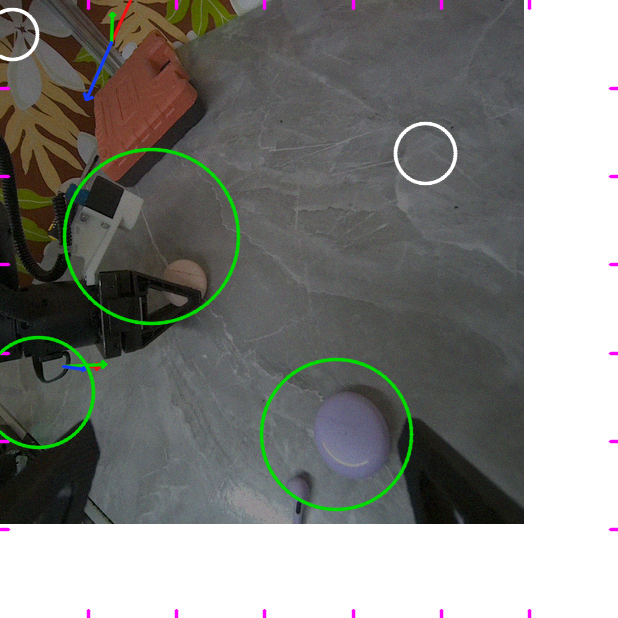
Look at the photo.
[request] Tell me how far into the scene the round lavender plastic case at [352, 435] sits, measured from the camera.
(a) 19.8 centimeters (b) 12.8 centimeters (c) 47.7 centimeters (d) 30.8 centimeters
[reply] a
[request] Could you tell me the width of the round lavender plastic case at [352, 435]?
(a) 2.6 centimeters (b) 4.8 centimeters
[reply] b
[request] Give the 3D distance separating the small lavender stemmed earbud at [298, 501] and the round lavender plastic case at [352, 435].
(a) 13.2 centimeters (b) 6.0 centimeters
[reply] b
